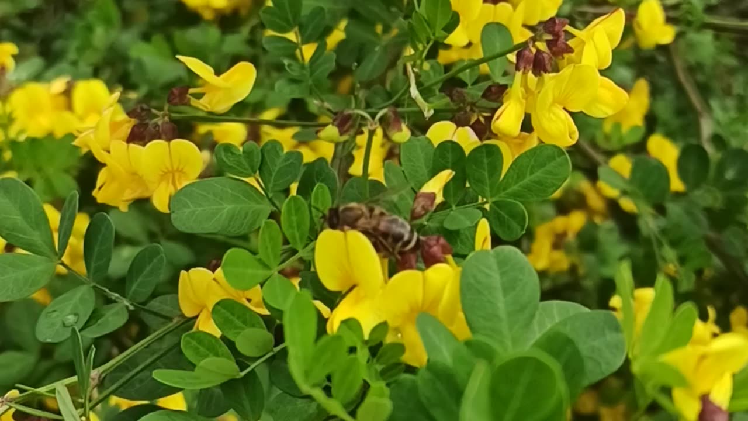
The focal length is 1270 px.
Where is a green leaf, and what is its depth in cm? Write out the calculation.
Pixel: (499, 295)
Endpoints: (494, 248), (506, 351)
Size in the image = sqrt((506 - 494)^2 + (351 - 248)^2) = 104 px
Real size: about 1.2 cm
Distance from the camera = focal length * real size / size in the image = 1270 * 1.2 / 104 = 14.7 cm
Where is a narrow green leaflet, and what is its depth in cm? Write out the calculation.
Pixel: (219, 207)
Endpoints: (171, 207), (272, 207)
Size in the image = 272 - 171 = 101 px
Real size: about 1.5 cm
Distance from the camera = focal length * real size / size in the image = 1270 * 1.5 / 101 = 18.9 cm
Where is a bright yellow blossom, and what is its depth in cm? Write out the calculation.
Pixel: (220, 85)
Endpoints: (190, 88), (253, 85)
Size in the image = sqrt((253 - 190)^2 + (88 - 85)^2) = 63 px
Real size: about 1.1 cm
Distance from the camera = focal length * real size / size in the image = 1270 * 1.1 / 63 = 22.2 cm
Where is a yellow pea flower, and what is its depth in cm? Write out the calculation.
Pixel: (350, 276)
Endpoints: (336, 230), (367, 336)
Size in the image = sqrt((367 - 336)^2 + (336 - 230)^2) = 110 px
Real size: about 1.4 cm
Distance from the camera = focal length * real size / size in the image = 1270 * 1.4 / 110 = 16.2 cm
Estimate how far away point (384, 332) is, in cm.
16.2
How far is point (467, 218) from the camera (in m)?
0.190
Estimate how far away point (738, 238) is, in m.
0.296
